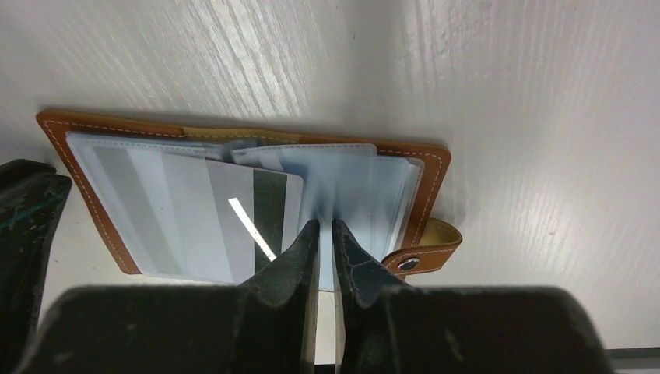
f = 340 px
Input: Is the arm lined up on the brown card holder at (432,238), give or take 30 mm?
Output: No.
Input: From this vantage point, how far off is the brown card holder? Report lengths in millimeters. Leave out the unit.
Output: 163
